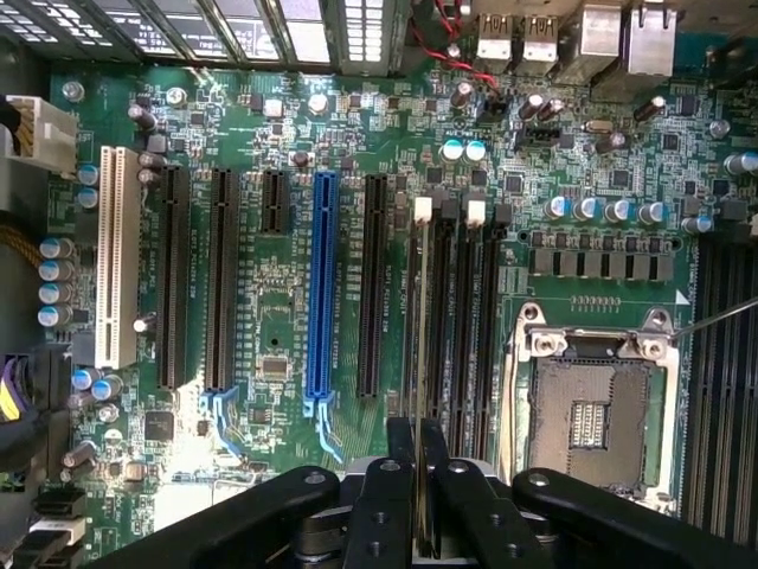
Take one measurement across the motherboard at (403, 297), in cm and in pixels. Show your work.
Real size ≈ 26.6 cm
Edge pixels: (57, 313), (694, 285)
Size in pixels = sqrt((694 - 57)^2 + (313 - 285)^2) = 638 px
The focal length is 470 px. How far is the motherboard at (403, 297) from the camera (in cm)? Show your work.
Distance = focal length * real size / size in pixels = 470 * 26.6 / 638 = 19.6 cm
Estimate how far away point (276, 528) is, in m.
0.088
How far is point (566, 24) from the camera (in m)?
0.176
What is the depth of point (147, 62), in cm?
18.9
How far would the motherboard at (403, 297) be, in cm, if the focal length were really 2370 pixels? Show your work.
Distance = focal length * real size / size in pixels = 2370 * 26.6 / 638 = 98.8 cm
